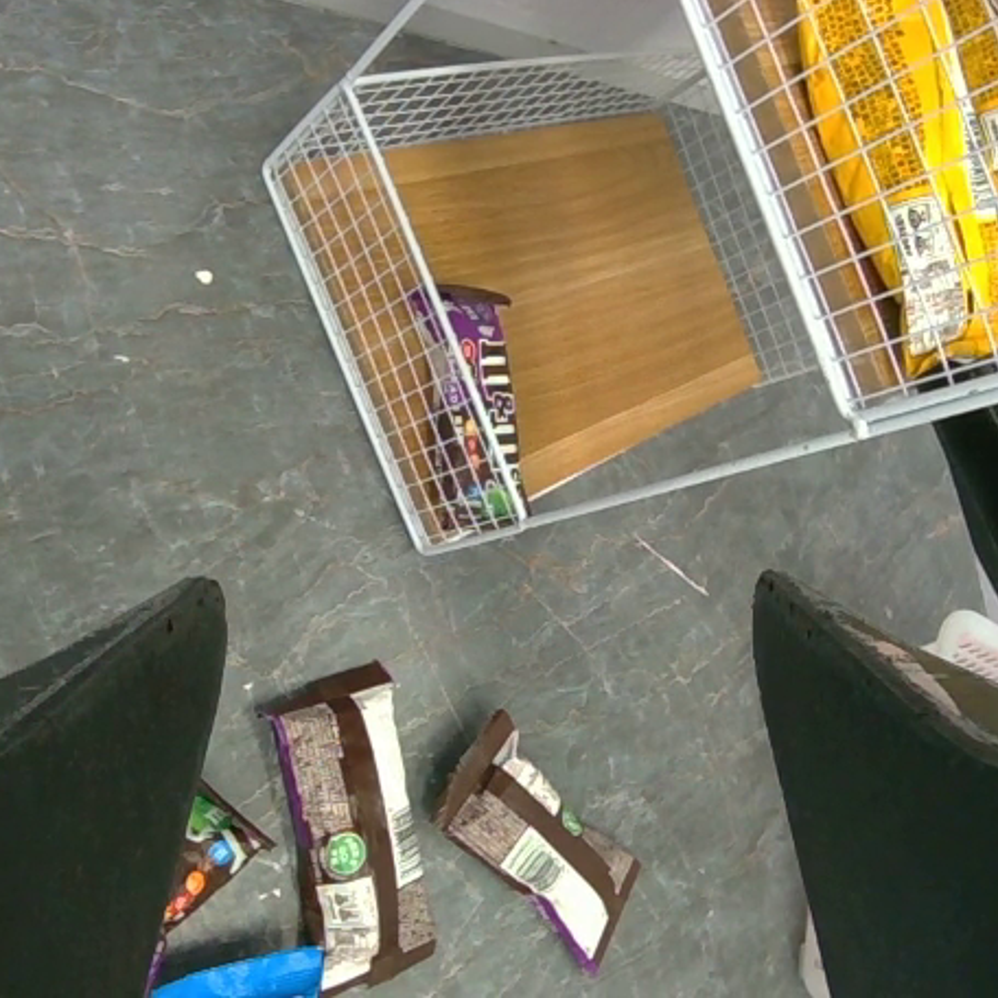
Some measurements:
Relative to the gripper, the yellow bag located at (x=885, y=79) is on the right.
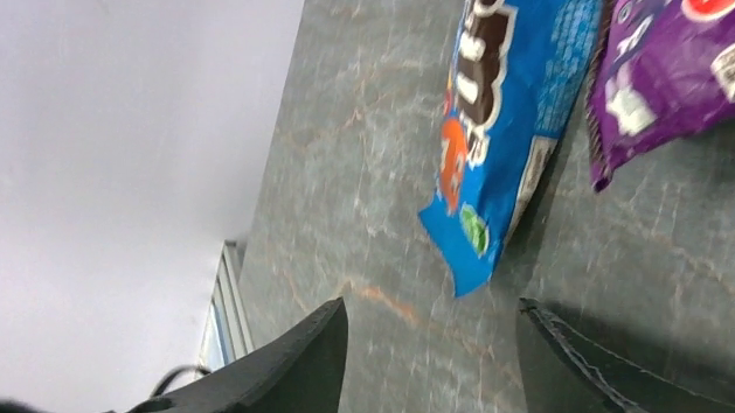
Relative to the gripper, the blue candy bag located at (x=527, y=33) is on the right.
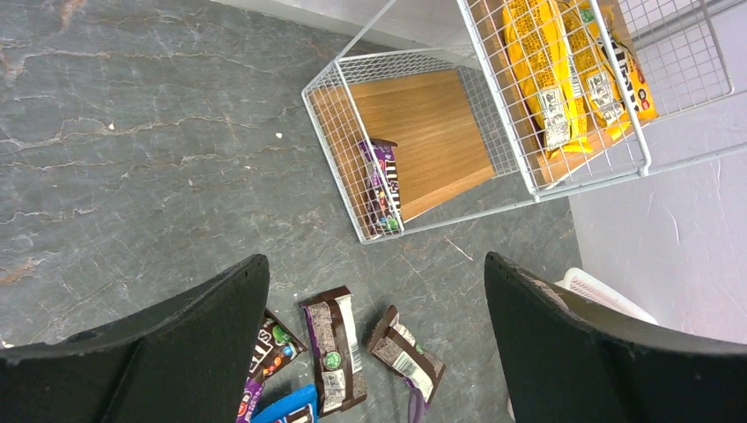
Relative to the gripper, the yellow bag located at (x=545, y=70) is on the right.
